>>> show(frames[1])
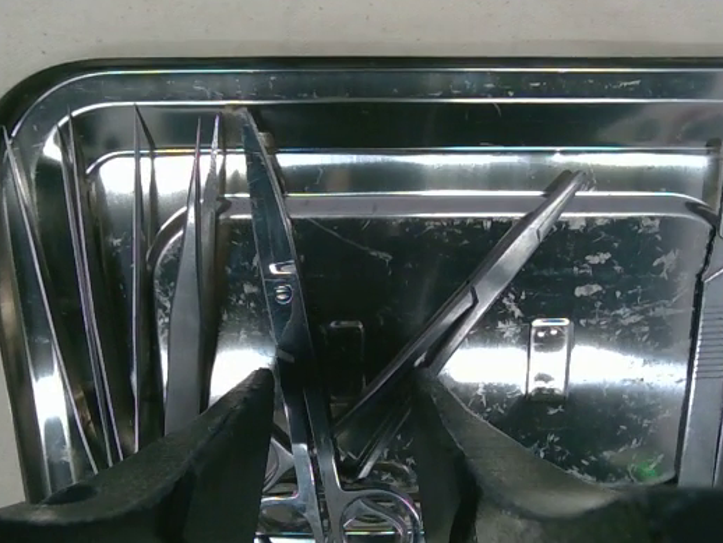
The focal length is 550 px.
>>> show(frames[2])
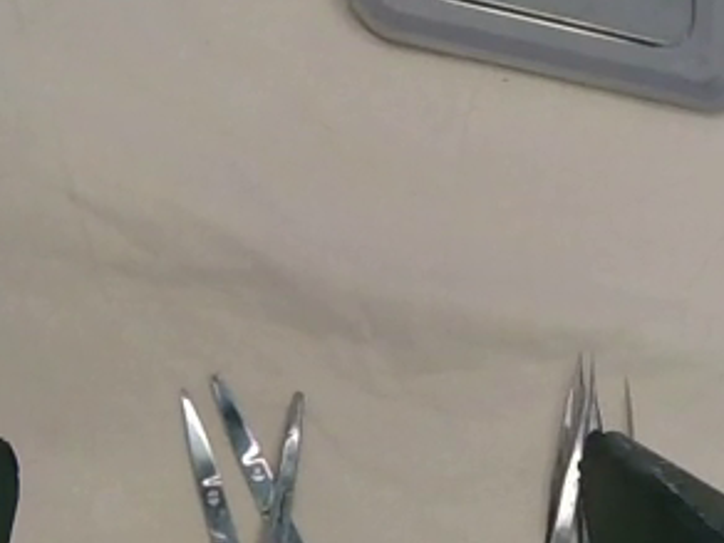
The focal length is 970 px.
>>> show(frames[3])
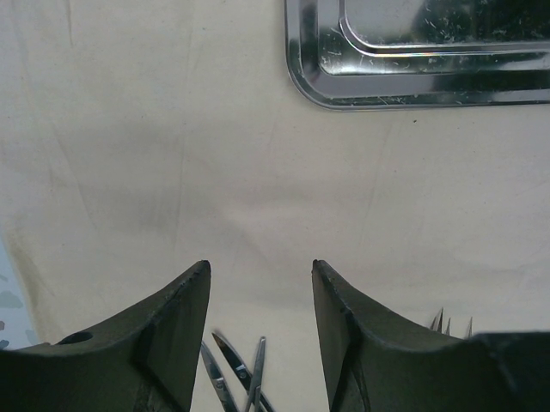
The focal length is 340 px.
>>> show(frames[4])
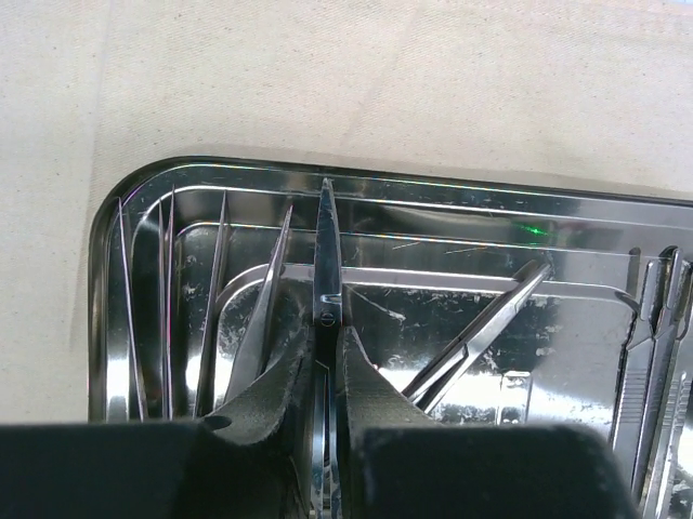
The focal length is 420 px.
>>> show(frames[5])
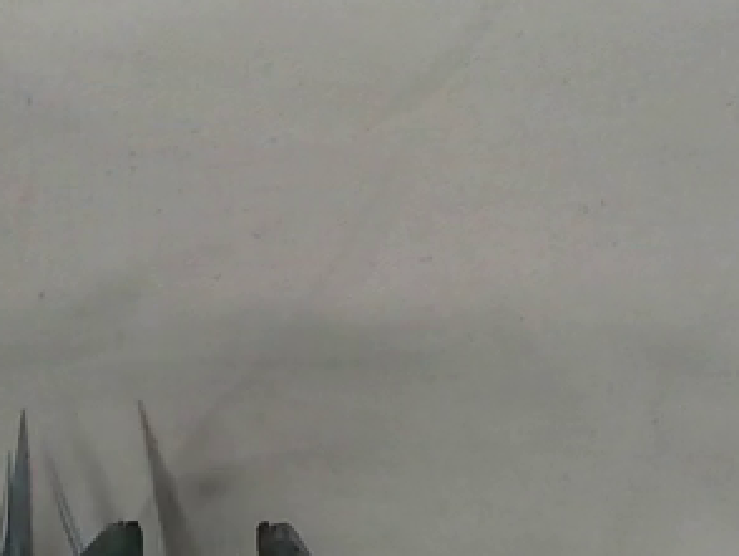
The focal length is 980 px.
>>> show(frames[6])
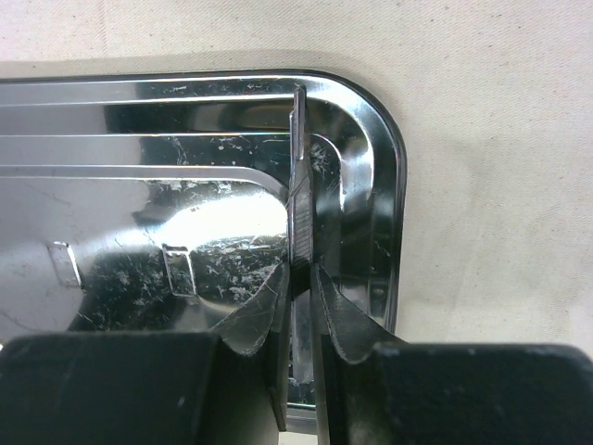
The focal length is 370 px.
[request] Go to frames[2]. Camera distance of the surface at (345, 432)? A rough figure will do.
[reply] 44 centimeters.
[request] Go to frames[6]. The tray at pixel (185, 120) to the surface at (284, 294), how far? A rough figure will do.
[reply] 7 centimeters.
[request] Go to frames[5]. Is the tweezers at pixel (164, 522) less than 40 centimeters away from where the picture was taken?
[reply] Yes.
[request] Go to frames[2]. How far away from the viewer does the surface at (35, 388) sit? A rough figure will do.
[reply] 41 centimeters.
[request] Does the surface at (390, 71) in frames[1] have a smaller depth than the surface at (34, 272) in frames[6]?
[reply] Yes.
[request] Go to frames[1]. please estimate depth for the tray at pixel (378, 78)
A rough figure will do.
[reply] 14 centimeters.
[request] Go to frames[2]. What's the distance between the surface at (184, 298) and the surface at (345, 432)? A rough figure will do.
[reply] 9 centimeters.
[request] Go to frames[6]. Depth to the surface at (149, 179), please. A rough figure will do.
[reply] 15 centimeters.
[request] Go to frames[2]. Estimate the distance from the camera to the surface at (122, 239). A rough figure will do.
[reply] 43 centimeters.
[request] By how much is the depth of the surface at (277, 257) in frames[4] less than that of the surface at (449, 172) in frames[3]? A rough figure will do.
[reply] 9 centimeters.
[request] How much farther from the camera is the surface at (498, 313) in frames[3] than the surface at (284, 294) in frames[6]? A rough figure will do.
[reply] 15 centimeters.
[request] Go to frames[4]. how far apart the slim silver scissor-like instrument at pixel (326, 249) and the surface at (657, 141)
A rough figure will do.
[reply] 13 centimeters.
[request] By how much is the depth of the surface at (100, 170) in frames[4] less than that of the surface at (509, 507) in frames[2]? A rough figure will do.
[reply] 31 centimeters.
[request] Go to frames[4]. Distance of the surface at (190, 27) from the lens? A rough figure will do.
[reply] 14 centimeters.
